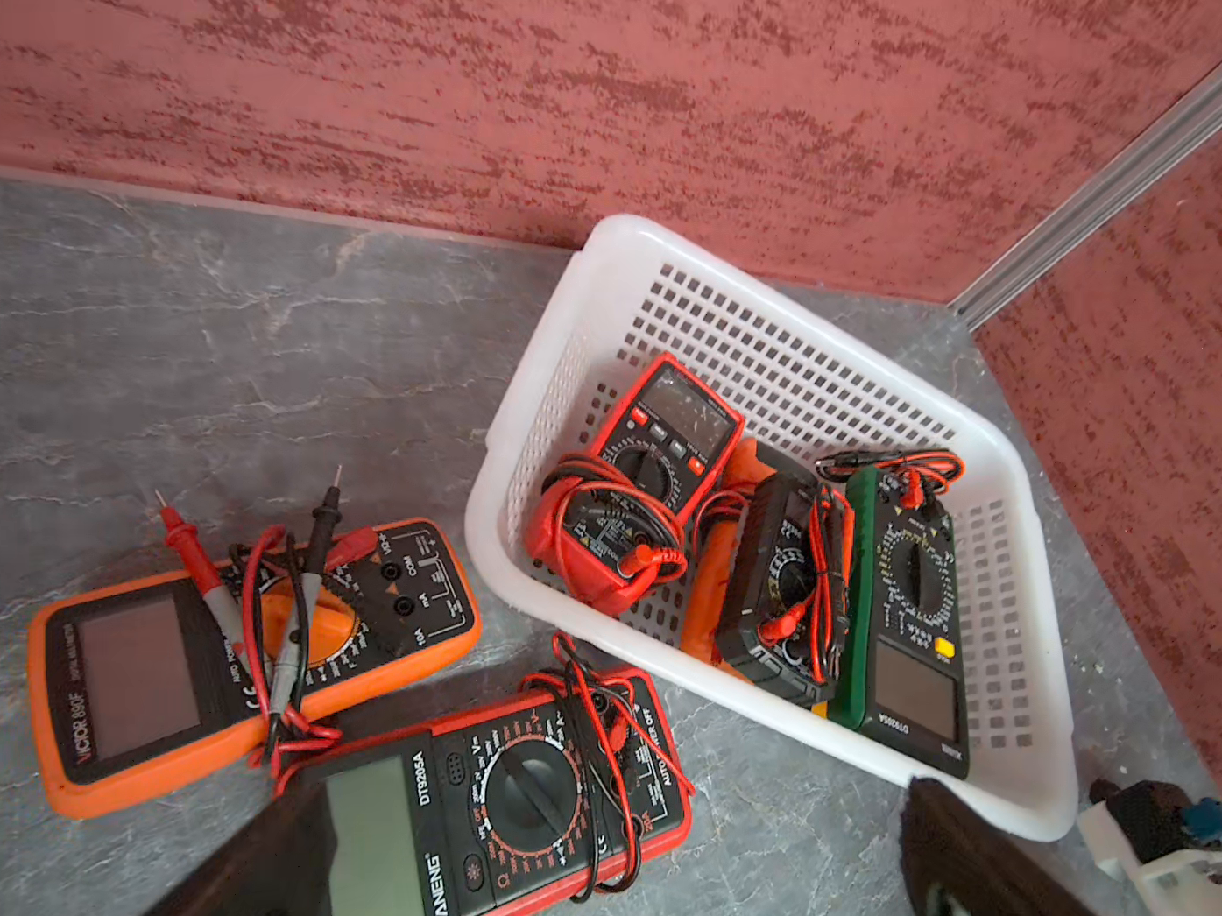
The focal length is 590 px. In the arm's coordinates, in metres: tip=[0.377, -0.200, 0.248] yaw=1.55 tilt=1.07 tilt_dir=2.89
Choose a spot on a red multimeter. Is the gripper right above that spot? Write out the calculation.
Red multimeter: pixel (497, 829)
Where the gripper would land: (432, 845)
Gap right in the image ≈ 0.028 m
Gap up in the image ≈ 0.006 m
Image right, in the arm's axes = (cos(yaw), sin(yaw)) = (cos(1.55), sin(1.55)) = (0.021, 1.000)
Image up, in the arm's axes = (-sin(yaw), cos(yaw)) = (-1.000, 0.021)
Move = gap right × image right + gap up × image up = 0.028 × (0.021, 1.000) + 0.006 × (-1.000, 0.021) = (-0.005, 0.028) m
Target = tip + move = (0.377, -0.200) + (-0.005, 0.028) = (0.372, -0.172) m
Length of the move = √((-0.005)² + 0.028²) = 0.028 m
Lined up (within 0.02 m)? 0.028 ≥ 0.02, so no
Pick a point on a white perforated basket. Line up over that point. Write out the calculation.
White perforated basket: pixel (596, 257)
Where the gripper would land: (432, 845)
Gap right in the image ≈ 0.042 m
Gap up in the image ≈ 0.284 m
Image right, in the arm's axes = (cos(yaw), sin(yaw)) = (cos(1.55), sin(1.55)) = (0.021, 1.000)
Image up, in the arm's axes = (-sin(yaw), cos(yaw)) = (-1.000, 0.021)
Move = gap right × image right + gap up × image up = 0.042 × (0.021, 1.000) + 0.284 × (-1.000, 0.021) = (-0.283, 0.048) m
Target = tip + move = (0.377, -0.200) + (-0.283, 0.048) = (0.094, -0.152) m
Length of the move = √((-0.283)² + 0.048²) = 0.287 m
Lined up before the move (within 0.02 m)? 0.287 ≥ 0.02, so no
